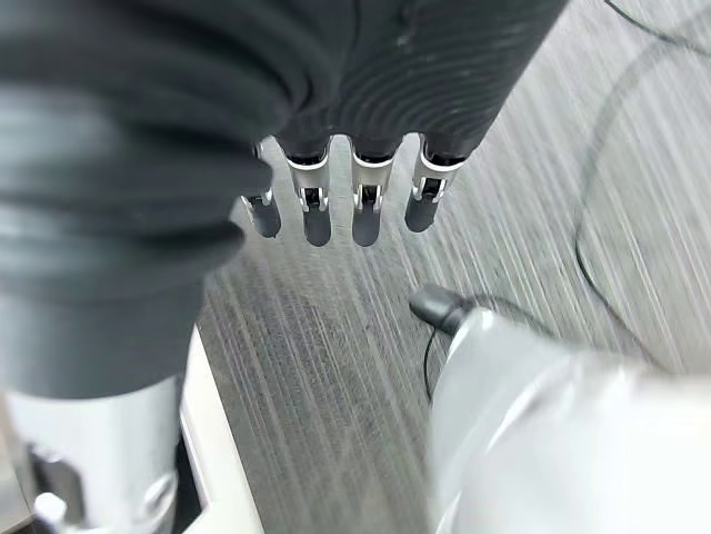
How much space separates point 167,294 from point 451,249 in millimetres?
561

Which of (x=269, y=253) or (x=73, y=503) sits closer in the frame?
(x=73, y=503)

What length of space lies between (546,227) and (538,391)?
0.45 metres

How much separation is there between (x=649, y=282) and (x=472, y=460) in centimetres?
53.7

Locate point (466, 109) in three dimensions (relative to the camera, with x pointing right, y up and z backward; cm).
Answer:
(2.8, 4.0, -8.0)

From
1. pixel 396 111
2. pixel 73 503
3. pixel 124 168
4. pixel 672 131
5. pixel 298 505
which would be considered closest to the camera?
pixel 124 168

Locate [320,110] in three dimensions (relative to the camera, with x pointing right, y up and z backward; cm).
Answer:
(-0.4, 3.9, -7.8)

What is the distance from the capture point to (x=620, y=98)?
0.52 m

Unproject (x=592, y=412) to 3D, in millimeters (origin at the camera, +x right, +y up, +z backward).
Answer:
(114, -57, -160)

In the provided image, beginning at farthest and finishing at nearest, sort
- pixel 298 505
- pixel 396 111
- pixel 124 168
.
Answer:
1. pixel 298 505
2. pixel 396 111
3. pixel 124 168

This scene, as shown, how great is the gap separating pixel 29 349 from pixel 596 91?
2.320 ft

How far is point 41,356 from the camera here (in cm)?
7.1

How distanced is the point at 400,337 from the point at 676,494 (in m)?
0.49

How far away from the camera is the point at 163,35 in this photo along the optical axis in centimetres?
4.2

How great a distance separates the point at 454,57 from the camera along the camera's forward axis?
0.06 meters

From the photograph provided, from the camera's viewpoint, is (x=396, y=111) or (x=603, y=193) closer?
(x=396, y=111)

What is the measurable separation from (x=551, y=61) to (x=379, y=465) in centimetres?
71.3

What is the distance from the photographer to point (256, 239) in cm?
64.4

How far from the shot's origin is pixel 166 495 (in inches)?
4.83

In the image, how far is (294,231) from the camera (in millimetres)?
629

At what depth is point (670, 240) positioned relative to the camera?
0.52m

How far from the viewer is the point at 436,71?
6.7 centimetres

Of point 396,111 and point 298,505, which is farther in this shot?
point 298,505
